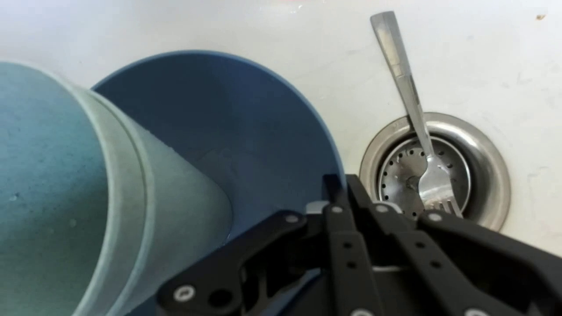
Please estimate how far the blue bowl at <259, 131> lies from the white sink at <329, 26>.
12.3 cm
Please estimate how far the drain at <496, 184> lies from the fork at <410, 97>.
9.3 cm
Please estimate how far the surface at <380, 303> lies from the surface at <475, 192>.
21.8 cm
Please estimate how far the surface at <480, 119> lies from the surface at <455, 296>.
22.1 cm
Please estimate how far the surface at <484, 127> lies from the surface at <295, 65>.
15.6 cm
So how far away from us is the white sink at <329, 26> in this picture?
26.4 cm
